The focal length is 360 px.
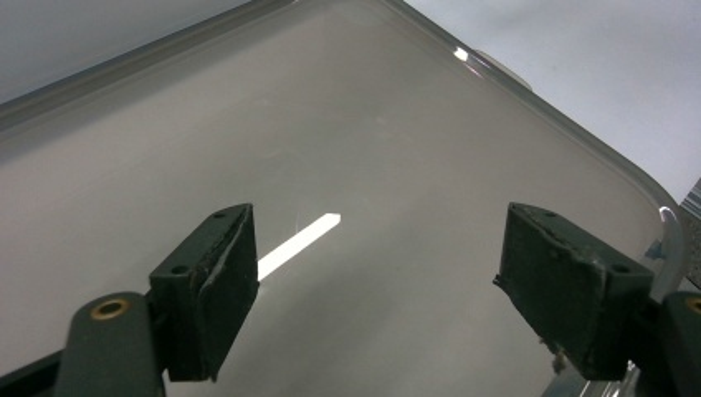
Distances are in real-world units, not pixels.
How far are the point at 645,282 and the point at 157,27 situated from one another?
209mm

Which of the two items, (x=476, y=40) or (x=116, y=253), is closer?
(x=116, y=253)

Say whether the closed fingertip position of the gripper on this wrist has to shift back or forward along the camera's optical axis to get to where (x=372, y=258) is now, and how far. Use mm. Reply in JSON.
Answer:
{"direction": "forward", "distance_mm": 26}

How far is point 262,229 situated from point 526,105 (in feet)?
0.498

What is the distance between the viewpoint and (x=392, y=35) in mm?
206

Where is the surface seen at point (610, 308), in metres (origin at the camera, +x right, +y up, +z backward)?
(0.048, -0.020, -0.066)

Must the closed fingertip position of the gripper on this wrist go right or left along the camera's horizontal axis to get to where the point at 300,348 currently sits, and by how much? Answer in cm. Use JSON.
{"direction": "left", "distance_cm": 2.7}

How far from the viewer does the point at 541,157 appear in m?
0.175

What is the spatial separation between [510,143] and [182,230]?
15.4 cm

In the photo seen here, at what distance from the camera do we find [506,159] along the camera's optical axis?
0.172 metres

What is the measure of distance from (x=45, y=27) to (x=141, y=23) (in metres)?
0.037

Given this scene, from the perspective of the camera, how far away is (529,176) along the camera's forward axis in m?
0.169

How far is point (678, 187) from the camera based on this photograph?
0.580 ft

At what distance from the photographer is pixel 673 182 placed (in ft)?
0.584

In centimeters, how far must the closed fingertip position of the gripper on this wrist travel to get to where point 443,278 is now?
4.4

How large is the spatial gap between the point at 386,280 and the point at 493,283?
1.69 inches

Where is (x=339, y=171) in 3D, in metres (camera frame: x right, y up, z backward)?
(-0.005, 0.012, -0.157)

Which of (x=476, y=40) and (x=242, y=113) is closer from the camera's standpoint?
(x=242, y=113)

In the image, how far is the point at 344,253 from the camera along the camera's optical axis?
0.139m

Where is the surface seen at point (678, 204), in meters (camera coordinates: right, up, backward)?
(0.157, -0.003, -0.171)

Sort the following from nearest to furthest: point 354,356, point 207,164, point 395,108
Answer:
1. point 354,356
2. point 207,164
3. point 395,108

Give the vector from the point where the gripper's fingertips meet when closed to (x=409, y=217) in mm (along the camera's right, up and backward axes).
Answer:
(15, 0, -37)

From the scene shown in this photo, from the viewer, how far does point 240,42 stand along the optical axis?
188 mm

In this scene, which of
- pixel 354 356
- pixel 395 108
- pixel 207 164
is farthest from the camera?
pixel 395 108

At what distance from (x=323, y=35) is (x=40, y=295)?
0.171 meters

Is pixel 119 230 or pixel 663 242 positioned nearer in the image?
pixel 119 230

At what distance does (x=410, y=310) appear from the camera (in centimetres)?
13.2
